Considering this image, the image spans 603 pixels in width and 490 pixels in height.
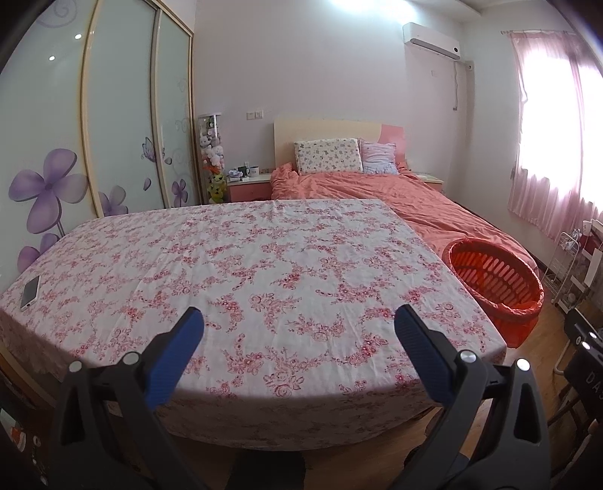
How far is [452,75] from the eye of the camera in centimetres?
196.9

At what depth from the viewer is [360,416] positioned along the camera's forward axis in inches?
8.99

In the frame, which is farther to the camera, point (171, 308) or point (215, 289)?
point (215, 289)

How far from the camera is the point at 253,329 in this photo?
27.2cm

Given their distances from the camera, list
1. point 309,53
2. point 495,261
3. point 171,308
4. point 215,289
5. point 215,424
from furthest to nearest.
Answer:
point 309,53, point 495,261, point 215,289, point 171,308, point 215,424

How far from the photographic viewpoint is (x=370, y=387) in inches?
7.85

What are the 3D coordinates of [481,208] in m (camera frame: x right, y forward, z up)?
(2.400, 2.358, 0.506)

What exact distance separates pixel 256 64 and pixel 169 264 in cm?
246.6

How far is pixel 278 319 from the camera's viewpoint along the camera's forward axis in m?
0.29

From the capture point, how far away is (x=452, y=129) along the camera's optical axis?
2.37 meters

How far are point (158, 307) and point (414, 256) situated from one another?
1.493 ft

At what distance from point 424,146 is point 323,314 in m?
3.01

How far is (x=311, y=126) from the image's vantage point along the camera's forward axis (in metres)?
2.20

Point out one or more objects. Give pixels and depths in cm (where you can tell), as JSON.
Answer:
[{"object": "phone", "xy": [30, 290]}, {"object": "pink floral cloth", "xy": [245, 271], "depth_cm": 38.0}]

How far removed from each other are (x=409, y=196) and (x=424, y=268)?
1.47 metres

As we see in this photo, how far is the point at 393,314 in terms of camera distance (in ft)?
0.95

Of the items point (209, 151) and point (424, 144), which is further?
point (424, 144)

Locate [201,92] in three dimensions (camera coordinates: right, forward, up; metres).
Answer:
(-1.063, 1.931, 1.658)
